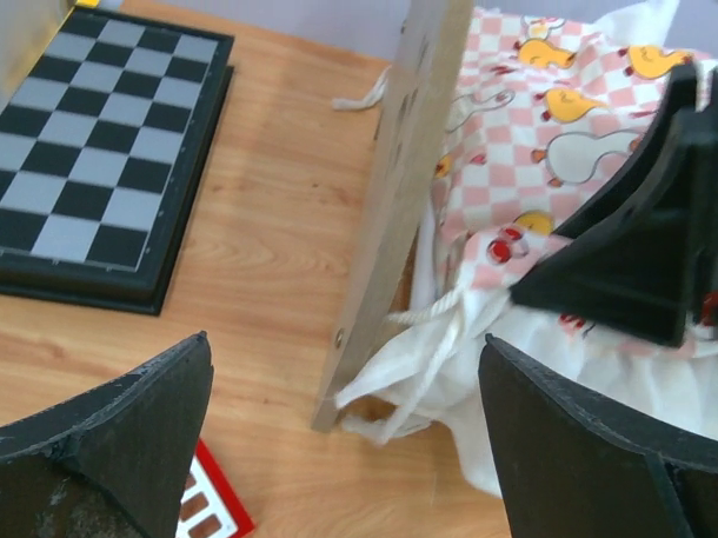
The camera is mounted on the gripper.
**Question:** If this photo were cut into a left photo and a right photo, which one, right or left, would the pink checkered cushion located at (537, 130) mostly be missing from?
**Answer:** left

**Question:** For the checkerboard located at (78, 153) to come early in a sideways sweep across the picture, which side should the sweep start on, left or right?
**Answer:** left

